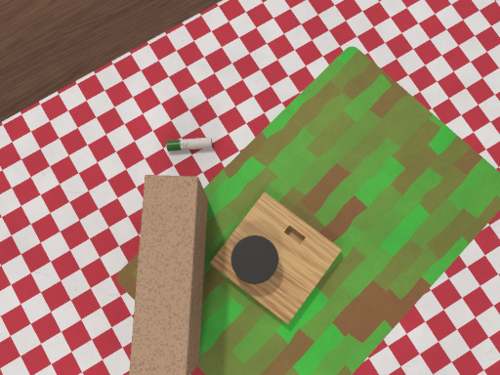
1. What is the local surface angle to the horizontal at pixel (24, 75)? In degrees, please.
90
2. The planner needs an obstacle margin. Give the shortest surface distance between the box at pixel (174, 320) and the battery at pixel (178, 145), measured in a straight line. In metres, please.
0.045
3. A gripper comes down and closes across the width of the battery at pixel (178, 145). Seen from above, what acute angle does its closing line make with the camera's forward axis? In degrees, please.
5
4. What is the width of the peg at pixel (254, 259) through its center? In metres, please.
0.042
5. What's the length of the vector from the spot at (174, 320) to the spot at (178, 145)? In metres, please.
0.186
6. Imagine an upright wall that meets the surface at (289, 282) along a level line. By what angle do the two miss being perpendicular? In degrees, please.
0
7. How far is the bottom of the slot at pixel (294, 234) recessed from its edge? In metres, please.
0.010
